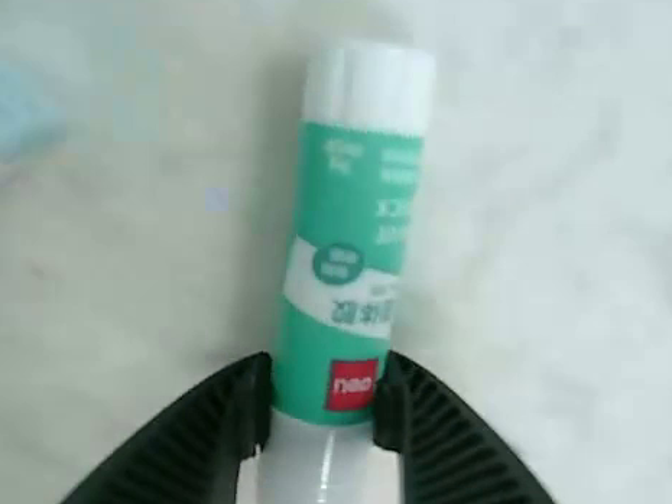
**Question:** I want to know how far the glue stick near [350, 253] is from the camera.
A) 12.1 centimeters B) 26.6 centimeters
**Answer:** A

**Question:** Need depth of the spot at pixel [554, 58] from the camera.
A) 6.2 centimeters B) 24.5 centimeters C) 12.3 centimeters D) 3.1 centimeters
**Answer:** C

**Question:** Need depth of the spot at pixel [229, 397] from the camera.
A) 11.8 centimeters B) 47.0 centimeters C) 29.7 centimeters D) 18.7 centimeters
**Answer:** A

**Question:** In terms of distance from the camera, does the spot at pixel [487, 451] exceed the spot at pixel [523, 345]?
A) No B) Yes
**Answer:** A

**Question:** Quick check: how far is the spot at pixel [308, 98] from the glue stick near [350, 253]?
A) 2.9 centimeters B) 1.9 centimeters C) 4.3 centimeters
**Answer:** A

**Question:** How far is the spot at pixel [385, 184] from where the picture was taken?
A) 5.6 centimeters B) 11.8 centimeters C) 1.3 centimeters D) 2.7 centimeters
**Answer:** B

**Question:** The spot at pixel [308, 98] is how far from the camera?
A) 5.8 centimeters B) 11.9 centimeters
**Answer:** B

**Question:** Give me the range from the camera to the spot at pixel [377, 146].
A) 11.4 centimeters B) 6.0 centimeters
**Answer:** A

